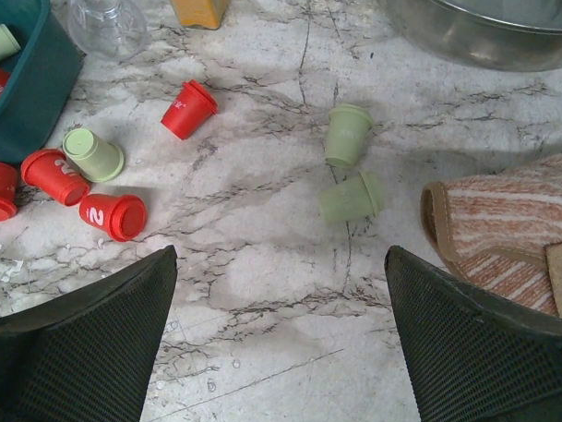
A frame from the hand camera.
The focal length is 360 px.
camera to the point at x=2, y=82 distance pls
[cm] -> I'd estimate 32.7 centimeters.
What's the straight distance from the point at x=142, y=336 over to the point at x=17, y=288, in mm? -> I get 236 millimeters.
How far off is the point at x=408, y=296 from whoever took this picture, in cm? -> 12.0 centimeters or so.
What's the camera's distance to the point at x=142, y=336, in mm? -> I'd say 115 millimeters.
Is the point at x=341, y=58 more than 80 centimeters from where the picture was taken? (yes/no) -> No
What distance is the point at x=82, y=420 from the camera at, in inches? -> 3.3 inches.
